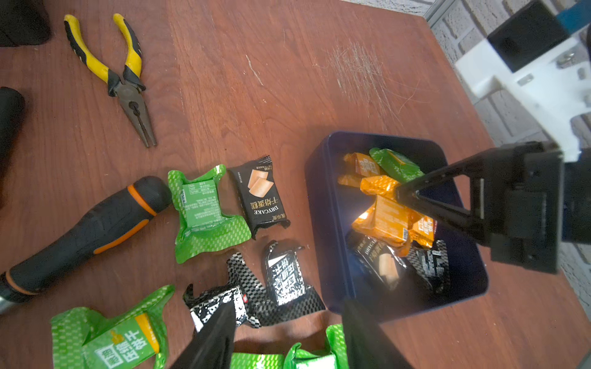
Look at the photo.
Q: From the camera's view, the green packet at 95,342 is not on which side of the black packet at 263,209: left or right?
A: right
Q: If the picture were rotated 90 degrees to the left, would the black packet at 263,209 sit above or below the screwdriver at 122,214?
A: above
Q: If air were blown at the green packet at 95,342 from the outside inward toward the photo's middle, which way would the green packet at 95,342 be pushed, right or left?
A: right
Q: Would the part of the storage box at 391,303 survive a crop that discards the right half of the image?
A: no
